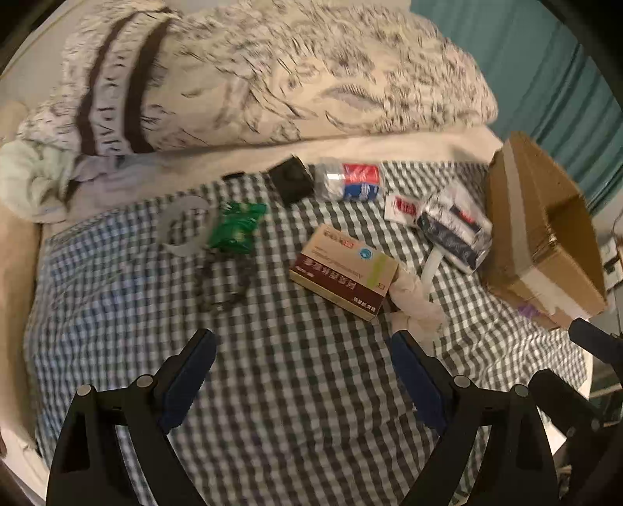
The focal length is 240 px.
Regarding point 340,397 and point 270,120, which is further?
point 270,120

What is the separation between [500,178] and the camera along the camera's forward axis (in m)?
0.307

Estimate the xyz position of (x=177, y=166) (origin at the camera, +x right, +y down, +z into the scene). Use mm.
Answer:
(-230, -166, 353)

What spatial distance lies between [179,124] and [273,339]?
1.032 feet

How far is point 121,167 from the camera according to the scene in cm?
34.8

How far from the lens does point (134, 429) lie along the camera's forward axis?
0.132 ft

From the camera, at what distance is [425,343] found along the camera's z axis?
0.233 meters

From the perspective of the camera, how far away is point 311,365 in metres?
0.234

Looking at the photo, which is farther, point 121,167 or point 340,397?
point 121,167

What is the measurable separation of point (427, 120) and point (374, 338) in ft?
1.491

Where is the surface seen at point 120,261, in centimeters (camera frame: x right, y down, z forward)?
(-27.1, 0.0, 26.8)

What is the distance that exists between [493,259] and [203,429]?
1.418 ft

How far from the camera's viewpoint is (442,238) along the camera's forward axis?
0.285 m

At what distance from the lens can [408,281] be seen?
252 mm

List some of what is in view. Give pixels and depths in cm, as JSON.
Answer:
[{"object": "bed", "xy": [296, 409], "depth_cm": 21.4}, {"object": "green packet", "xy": [236, 230], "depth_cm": 28.0}]

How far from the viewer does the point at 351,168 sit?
291 millimetres

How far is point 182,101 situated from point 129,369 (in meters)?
0.356

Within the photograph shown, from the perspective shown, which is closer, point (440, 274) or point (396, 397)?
point (396, 397)
